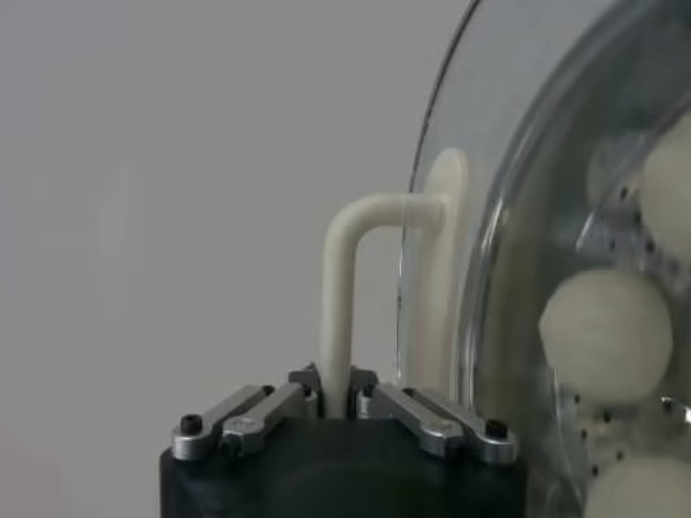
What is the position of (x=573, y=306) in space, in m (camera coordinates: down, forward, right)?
(0.027, 0.270, 0.129)

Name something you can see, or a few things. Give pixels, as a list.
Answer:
- round glass lid (493, 169)

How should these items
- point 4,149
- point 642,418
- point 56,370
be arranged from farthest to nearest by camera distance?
point 56,370, point 4,149, point 642,418

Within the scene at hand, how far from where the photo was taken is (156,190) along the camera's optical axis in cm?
50.9

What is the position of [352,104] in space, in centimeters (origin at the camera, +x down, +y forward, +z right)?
(-17.0, 51.3, 0.7)

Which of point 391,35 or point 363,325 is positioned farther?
point 363,325

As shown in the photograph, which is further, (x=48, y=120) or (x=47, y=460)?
(x=47, y=460)

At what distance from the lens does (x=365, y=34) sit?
502 millimetres

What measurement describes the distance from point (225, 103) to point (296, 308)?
251 mm

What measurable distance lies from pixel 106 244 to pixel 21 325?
0.143m

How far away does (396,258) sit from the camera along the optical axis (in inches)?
22.56

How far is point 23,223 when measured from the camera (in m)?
0.496

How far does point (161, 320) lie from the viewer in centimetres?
54.0

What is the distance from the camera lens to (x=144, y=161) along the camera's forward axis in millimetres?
501

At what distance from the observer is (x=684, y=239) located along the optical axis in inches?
8.68

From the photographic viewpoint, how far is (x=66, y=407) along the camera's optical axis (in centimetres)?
54.3

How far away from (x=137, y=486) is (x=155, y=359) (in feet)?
0.577

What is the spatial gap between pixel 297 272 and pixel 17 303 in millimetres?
329
